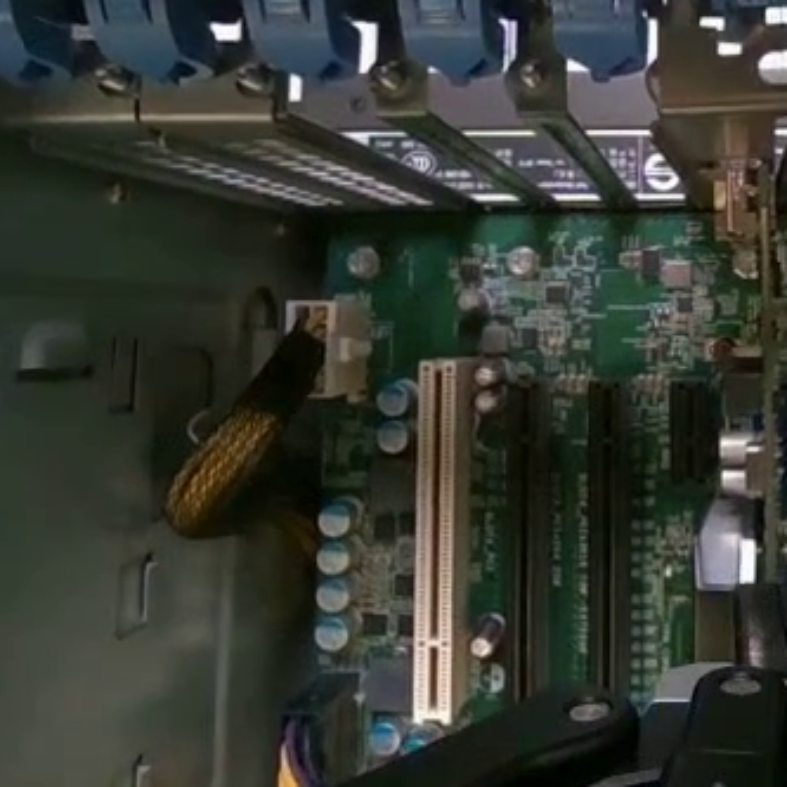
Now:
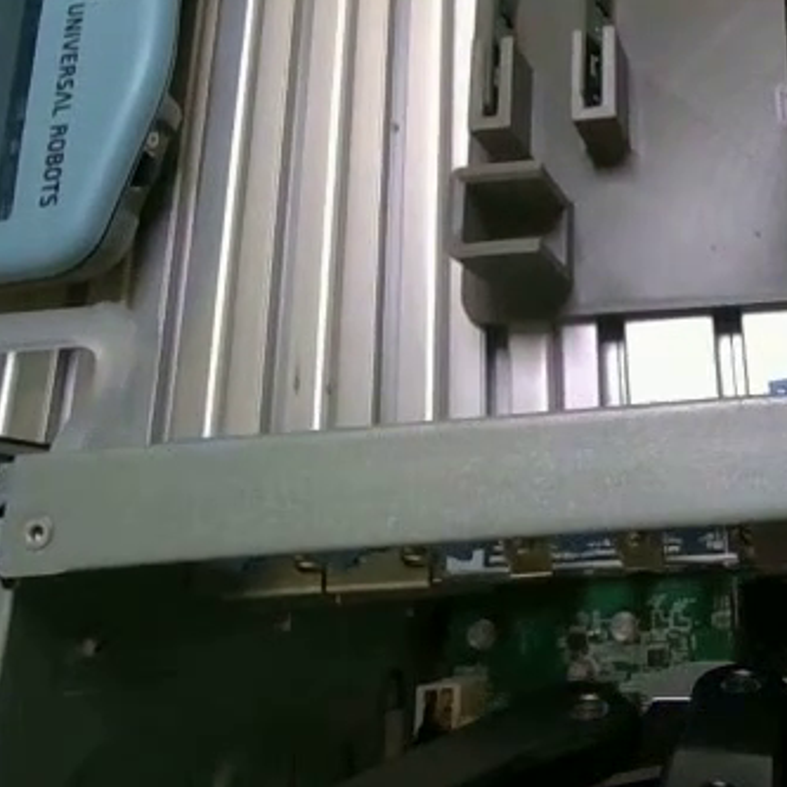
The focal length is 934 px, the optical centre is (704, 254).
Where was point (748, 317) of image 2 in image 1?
out of view
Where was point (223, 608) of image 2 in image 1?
[18, 150]
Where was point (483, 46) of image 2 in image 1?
out of view
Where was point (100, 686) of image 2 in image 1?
out of view
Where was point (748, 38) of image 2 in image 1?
out of view
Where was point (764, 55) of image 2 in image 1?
out of view
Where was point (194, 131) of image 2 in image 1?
out of view
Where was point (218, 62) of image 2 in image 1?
out of view
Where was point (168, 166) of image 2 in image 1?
out of view
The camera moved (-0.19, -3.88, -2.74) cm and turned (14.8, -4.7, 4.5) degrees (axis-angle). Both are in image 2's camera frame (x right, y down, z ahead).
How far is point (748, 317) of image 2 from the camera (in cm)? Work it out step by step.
Match in image 1: out of view, so can't triangulate
Depth ≈ 31.1 cm
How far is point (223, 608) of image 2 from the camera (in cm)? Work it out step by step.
Match in image 1: (18, 150)
Lens distortion: too large to triangulate
Depth ≈ 18.0 cm
